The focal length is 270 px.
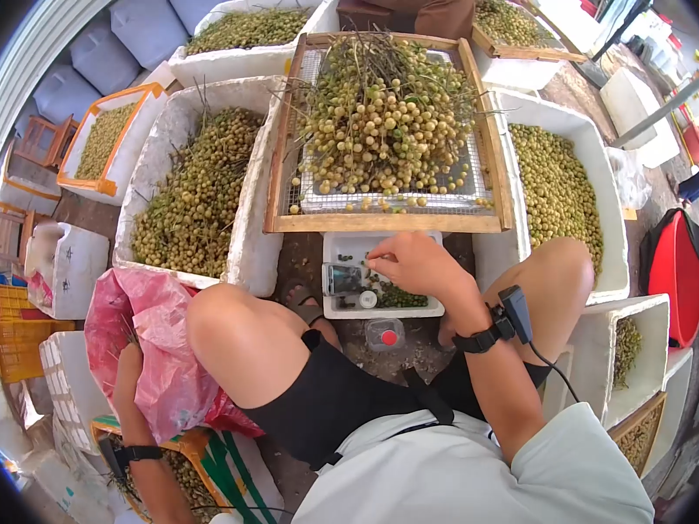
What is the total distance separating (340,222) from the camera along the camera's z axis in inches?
18.23

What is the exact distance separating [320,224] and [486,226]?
304 millimetres

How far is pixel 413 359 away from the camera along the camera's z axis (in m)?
0.744

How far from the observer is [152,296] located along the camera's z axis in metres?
0.420

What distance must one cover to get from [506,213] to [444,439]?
405 millimetres

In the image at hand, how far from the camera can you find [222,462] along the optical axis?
1.555 ft

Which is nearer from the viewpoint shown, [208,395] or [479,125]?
[208,395]

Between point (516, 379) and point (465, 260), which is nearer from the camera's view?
point (516, 379)

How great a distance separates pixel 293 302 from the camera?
737mm

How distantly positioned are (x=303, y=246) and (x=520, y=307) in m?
0.645

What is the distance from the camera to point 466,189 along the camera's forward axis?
0.483 m

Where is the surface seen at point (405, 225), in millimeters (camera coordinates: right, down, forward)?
(97, -63, 456)

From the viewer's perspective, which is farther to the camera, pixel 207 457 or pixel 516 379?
pixel 207 457

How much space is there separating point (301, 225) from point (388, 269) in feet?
0.637

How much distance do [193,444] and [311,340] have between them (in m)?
0.429

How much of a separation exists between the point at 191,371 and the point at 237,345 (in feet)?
0.664

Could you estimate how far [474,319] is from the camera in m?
0.280

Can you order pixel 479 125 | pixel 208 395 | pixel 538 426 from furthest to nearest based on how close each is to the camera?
1. pixel 479 125
2. pixel 208 395
3. pixel 538 426

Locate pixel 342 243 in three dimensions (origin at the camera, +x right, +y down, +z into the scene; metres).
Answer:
(-0.021, -0.055, 0.788)

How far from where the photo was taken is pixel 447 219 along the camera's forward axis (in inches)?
17.93

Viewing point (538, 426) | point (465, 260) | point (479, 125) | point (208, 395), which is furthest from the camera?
point (465, 260)

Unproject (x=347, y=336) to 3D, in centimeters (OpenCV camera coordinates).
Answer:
(-0.7, 21.7, 76.1)

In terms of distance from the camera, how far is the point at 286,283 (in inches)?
30.45
